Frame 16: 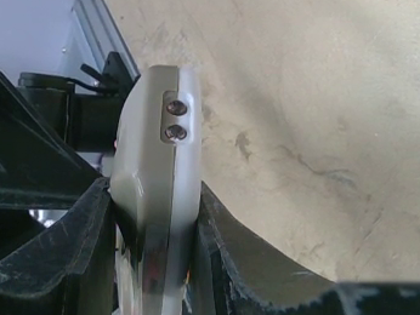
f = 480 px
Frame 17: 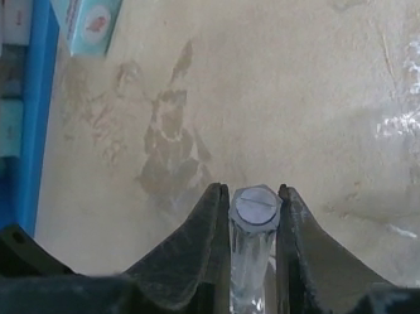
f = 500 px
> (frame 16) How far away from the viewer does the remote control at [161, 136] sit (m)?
0.113 m.
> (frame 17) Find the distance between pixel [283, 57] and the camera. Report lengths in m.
0.216 m.
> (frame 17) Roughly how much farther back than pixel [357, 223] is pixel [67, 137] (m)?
0.321 m.
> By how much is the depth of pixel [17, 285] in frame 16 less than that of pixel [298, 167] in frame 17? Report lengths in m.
0.144 m.
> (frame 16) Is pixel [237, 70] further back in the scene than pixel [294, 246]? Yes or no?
Yes.
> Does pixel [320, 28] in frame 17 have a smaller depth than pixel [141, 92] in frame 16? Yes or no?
No.
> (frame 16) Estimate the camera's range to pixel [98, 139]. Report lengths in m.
0.483 m.
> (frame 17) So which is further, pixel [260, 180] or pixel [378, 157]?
Pixel [260, 180].
